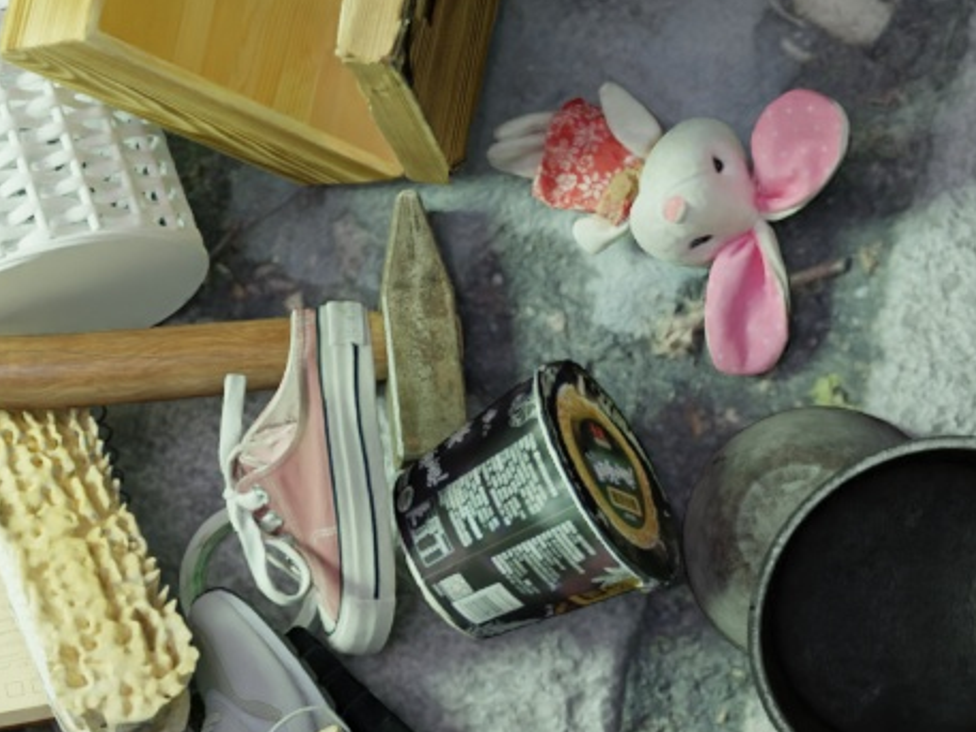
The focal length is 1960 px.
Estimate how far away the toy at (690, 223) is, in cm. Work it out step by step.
Edge pixels: (488, 150), (847, 150)
True span ≈ 19.6 cm
Span in the image = 847 − 488 = 359 px
Depth = focal length × true span ÷ span in the image = 1960 × 19.6 ÷ 359 = 107.0 cm
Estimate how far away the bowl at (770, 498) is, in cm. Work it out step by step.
Edge pixels: (873, 416), (712, 623)
True span ≈ 13.8 cm
Span in the image = √((873 − 712)² + (623 − 416)²) = 262 px
Depth = focal length × true span ÷ span in the image = 1960 × 13.8 ÷ 262 = 103.2 cm
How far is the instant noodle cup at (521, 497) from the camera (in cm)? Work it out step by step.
Edge pixels: (404, 561), (648, 457)
True span ≈ 14.2 cm
Span in the image = √((648 − 404)² + (561 − 457)²) = 265 px
Depth = focal length × true span ÷ span in the image = 1960 × 14.2 ÷ 265 = 105.0 cm
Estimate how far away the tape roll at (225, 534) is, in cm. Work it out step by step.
Edge pixels: (208, 517), (311, 627)
True span ≈ 8.9 cm
Span in the image = √((311 − 208)² + (627 − 517)²) = 151 px
Depth = focal length × true span ÷ span in the image = 1960 × 8.9 ÷ 151 = 115.5 cm
